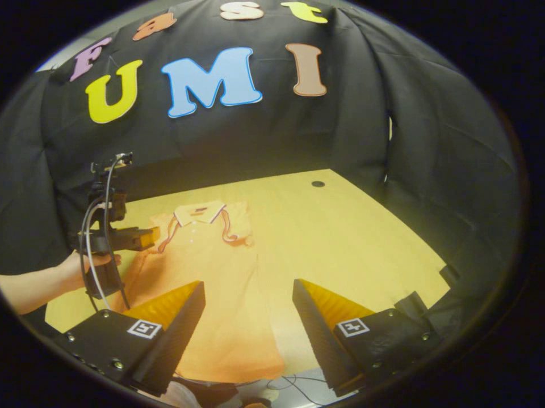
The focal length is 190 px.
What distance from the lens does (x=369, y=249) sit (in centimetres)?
38.9

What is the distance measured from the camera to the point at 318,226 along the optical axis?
479 mm

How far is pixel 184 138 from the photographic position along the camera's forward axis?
570 mm

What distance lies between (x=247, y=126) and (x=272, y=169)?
23.4cm

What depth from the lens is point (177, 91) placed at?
0.459m

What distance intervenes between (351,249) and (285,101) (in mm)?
603

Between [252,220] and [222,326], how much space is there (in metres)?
0.335

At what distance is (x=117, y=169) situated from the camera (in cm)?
54.5

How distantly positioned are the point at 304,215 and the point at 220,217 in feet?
0.818

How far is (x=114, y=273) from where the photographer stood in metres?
0.183

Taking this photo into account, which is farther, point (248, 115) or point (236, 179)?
point (236, 179)

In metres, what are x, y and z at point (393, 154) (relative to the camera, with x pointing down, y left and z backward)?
(-0.256, -0.561, -0.663)

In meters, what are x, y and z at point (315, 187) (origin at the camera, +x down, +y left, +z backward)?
(-0.070, -0.164, -0.676)

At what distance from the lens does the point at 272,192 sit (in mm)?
653

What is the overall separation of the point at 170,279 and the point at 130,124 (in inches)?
25.47

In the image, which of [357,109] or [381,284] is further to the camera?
[357,109]

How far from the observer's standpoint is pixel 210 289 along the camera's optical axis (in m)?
0.309

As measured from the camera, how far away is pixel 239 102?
54.3cm

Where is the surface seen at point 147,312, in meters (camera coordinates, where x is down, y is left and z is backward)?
(0.078, 0.075, -0.073)

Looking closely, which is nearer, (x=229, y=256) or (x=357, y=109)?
(x=229, y=256)

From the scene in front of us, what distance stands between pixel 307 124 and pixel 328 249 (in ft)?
1.792

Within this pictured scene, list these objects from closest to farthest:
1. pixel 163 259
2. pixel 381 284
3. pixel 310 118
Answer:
pixel 381 284
pixel 163 259
pixel 310 118

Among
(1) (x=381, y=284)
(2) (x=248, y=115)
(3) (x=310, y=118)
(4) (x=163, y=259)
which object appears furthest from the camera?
(3) (x=310, y=118)
